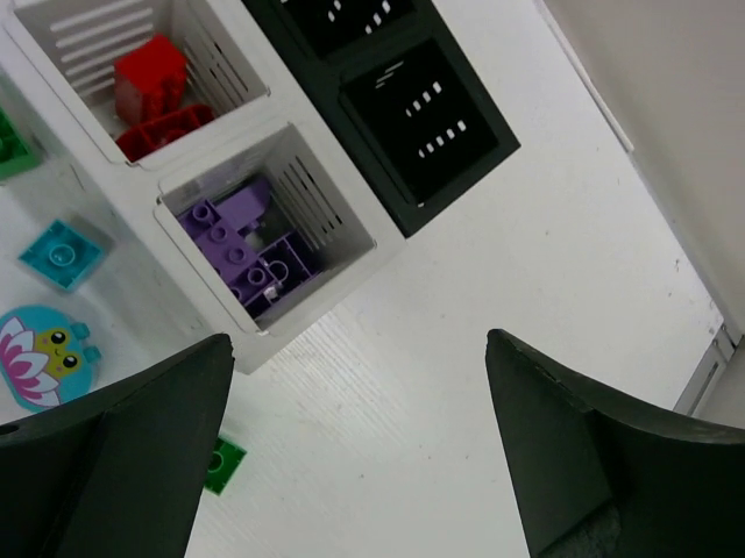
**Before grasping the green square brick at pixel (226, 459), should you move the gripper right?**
no

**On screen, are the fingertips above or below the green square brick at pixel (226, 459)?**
above

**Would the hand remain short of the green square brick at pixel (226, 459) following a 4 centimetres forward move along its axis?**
no

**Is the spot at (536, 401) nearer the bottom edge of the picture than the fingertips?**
yes

